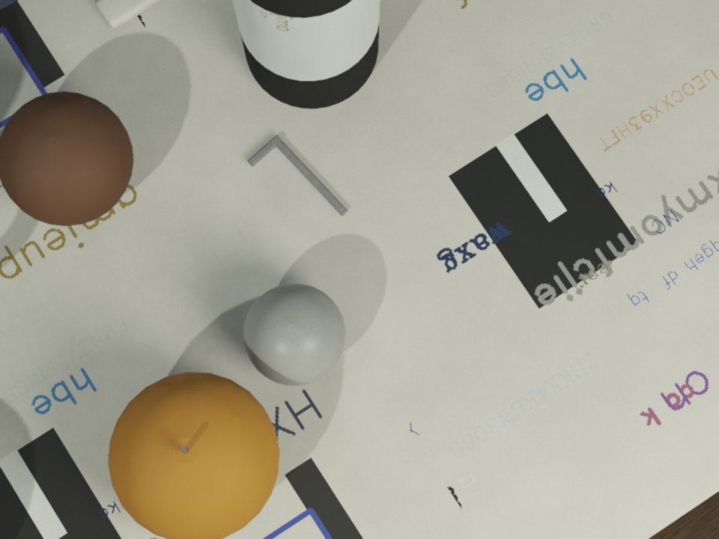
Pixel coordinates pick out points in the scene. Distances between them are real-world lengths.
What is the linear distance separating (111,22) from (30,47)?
0.039m

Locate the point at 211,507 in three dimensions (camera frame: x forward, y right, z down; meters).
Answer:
(0.615, -0.057, 0.092)

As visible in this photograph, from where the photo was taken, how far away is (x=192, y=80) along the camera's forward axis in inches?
27.85

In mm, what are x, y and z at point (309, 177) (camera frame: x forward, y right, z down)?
(695, -22, -40)

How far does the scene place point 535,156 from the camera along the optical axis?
70.0cm

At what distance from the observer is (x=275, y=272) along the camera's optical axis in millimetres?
690

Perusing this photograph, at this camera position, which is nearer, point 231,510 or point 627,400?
point 231,510

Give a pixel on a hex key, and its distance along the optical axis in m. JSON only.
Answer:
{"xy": [301, 168], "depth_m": 0.696}

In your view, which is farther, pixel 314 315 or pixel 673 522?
pixel 673 522

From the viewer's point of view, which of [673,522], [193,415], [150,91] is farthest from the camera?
[673,522]

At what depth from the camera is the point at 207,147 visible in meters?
0.701

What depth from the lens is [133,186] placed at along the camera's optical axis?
2.290ft

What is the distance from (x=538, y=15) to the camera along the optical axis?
713 millimetres

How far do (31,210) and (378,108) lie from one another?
0.520 ft

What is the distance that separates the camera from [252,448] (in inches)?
24.44

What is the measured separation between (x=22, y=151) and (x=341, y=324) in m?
0.148

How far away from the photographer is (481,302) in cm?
68.7

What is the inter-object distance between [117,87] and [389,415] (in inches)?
7.46
